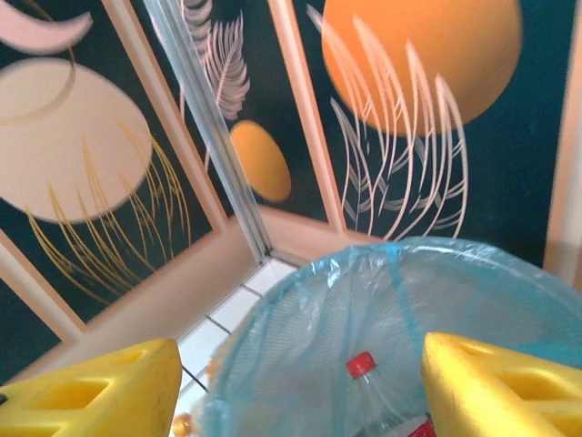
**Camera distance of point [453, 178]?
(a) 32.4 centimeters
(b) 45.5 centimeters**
(b)

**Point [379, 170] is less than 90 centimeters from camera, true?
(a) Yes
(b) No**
(a)

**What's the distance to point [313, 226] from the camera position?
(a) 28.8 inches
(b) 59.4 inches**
(a)

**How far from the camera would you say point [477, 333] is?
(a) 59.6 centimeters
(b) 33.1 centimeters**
(b)

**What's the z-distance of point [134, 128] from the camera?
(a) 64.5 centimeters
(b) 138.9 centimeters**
(a)

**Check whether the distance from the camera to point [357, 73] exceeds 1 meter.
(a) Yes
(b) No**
(b)

